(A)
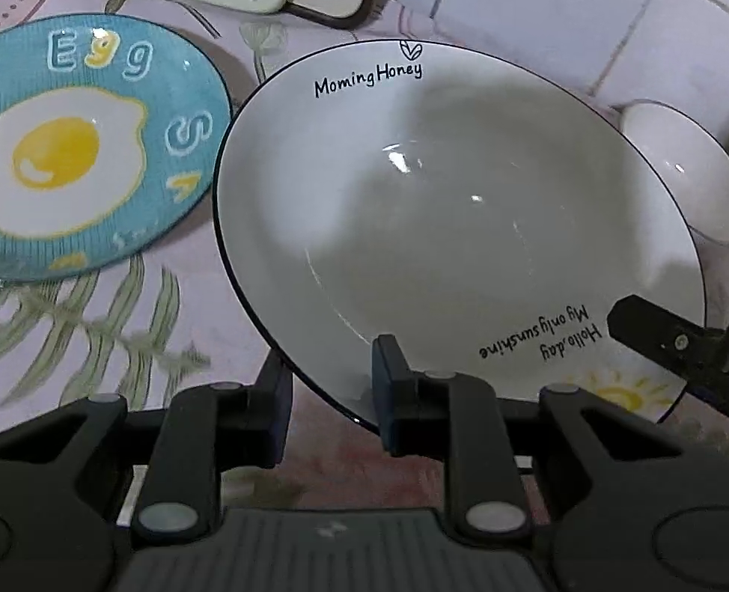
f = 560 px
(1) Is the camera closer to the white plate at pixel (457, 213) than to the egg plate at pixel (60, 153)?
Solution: yes
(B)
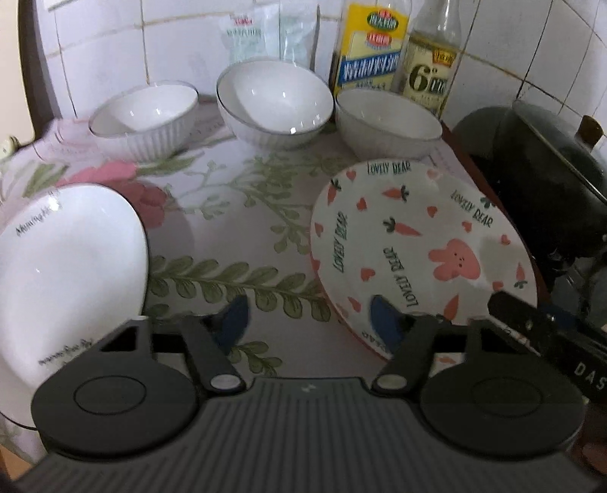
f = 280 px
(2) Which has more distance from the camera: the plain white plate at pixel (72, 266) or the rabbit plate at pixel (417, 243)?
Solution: the rabbit plate
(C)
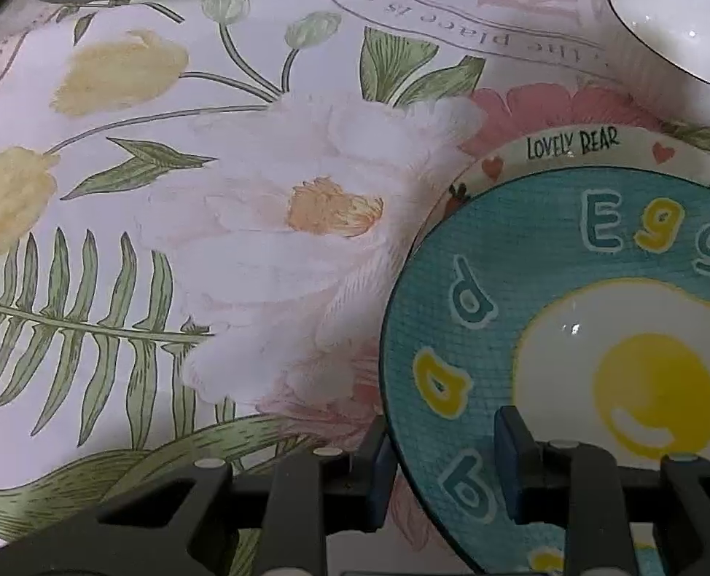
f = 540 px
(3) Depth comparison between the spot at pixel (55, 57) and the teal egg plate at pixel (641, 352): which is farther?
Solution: the spot at pixel (55, 57)
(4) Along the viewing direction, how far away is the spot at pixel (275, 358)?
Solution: 22.9 cm
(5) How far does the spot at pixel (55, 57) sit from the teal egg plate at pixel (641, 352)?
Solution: 40.7 cm
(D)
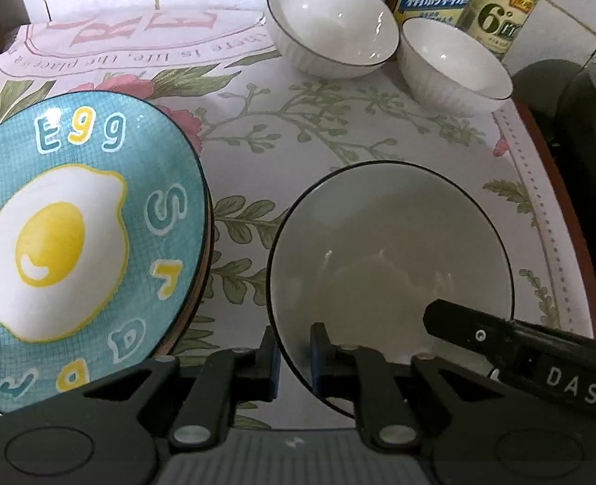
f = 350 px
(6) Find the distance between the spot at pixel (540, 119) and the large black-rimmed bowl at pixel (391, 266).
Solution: 38.1 cm
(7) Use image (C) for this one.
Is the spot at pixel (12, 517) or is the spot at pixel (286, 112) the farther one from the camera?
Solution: the spot at pixel (286, 112)
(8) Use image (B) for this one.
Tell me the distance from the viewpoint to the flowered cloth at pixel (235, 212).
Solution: 23.3 cm
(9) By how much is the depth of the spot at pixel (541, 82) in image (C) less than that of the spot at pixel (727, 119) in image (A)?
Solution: 10.0 cm
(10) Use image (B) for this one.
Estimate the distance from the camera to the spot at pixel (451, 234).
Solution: 24.0 cm
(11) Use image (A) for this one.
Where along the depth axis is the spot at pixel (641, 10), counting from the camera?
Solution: 35.3 cm
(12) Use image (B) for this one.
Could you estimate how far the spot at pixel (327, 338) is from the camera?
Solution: 17.6 cm
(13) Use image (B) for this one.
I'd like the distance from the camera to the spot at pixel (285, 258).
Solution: 21.1 cm
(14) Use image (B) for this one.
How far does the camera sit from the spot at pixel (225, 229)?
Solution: 22.1 cm
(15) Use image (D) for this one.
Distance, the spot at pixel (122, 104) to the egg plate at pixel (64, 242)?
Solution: 9.4 cm
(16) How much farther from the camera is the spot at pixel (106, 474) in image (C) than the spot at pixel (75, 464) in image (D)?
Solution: 16.5 cm
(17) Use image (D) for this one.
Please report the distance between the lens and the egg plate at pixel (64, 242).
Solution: 17.1 cm
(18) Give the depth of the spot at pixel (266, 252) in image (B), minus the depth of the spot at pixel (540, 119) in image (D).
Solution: -15.6 cm
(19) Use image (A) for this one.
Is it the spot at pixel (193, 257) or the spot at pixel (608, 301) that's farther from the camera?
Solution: the spot at pixel (193, 257)
